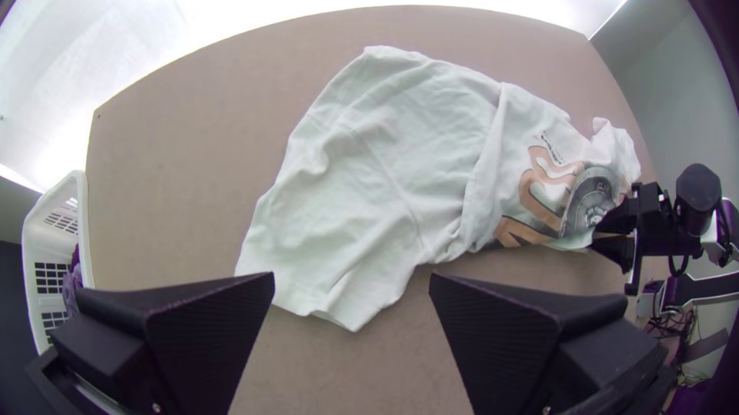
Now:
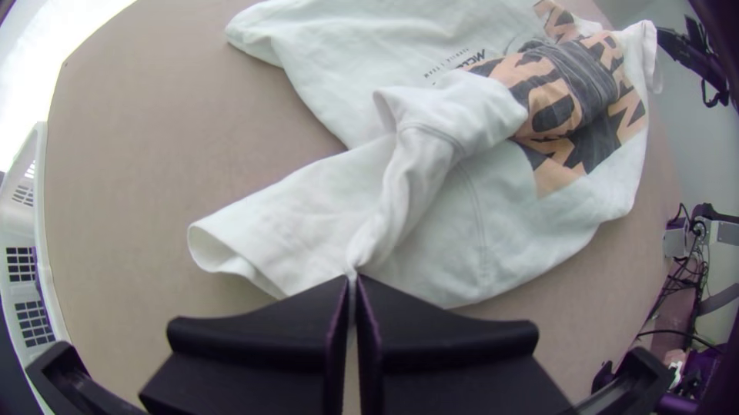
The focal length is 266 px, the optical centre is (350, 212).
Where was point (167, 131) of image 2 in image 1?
[208, 226]
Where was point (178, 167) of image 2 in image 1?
[220, 258]
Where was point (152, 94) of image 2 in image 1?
[191, 187]
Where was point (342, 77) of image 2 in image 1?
[342, 202]
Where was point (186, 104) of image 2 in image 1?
[222, 205]
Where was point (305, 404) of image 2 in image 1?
on the gripper
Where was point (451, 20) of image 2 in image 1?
[440, 136]
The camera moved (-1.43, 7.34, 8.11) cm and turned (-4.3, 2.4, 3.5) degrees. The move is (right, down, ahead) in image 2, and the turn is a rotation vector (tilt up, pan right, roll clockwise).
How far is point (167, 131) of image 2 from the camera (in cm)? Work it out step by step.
Same point in image 1: (208, 226)
Lens distortion: too large to triangulate
Estimated depth ≈ 17.5 cm
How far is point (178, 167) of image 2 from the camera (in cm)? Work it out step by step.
Same point in image 1: (220, 258)
Lens distortion: too large to triangulate
Estimated depth ≈ 17.3 cm
